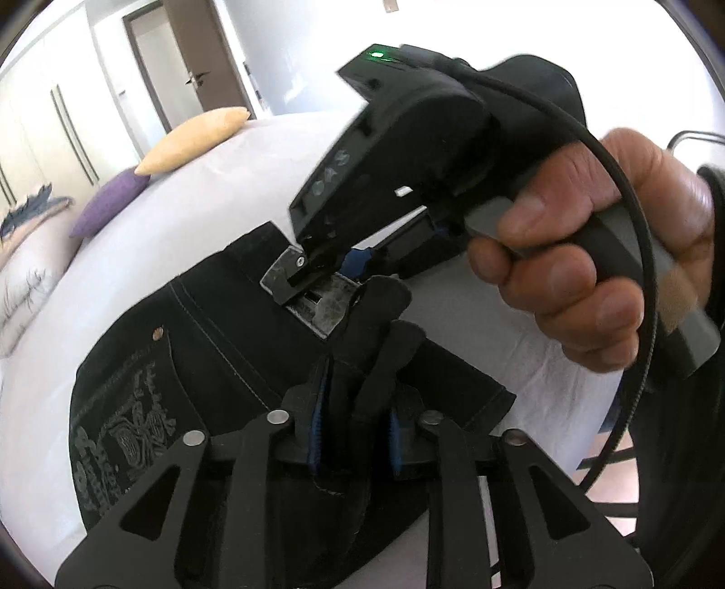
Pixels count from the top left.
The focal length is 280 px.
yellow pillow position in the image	(194, 138)
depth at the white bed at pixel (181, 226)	0.39 meters
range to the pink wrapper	Pink wrapper not found
